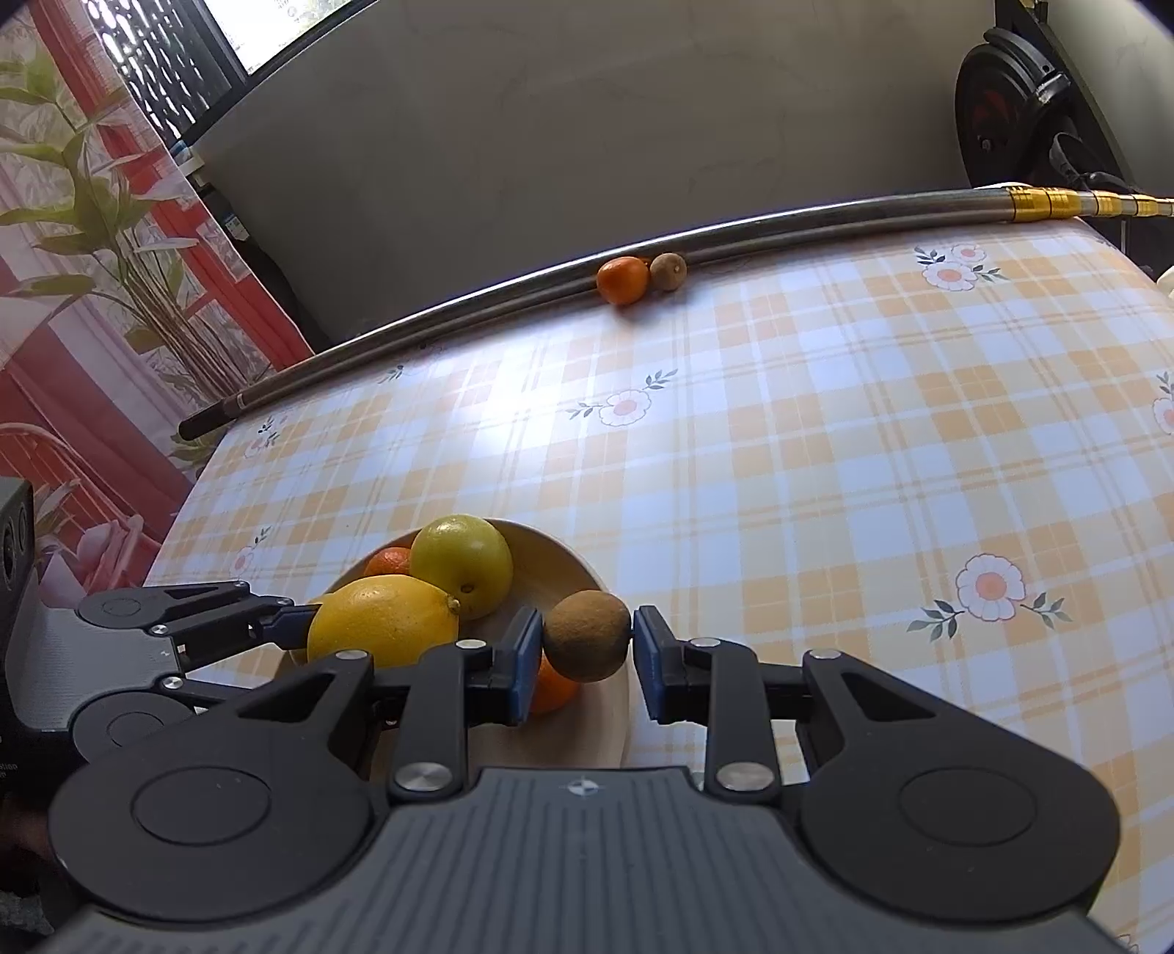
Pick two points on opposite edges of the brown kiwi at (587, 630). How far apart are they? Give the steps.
Real span ~ 2.4 cm
Opposite edges: (587, 590), (587, 682)
Apparent span = 682 - 590 = 92 px
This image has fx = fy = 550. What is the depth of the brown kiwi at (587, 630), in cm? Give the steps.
Distance from the camera = focal length * real span / apparent span = 550 * 2.4 / 92 = 14.3 cm
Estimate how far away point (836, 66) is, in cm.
90.0
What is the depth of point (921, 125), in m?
0.951
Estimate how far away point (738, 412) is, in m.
0.281
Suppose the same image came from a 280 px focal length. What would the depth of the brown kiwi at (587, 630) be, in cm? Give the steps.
Distance from the camera = focal length * real span / apparent span = 280 * 2.4 / 92 = 7.3 cm
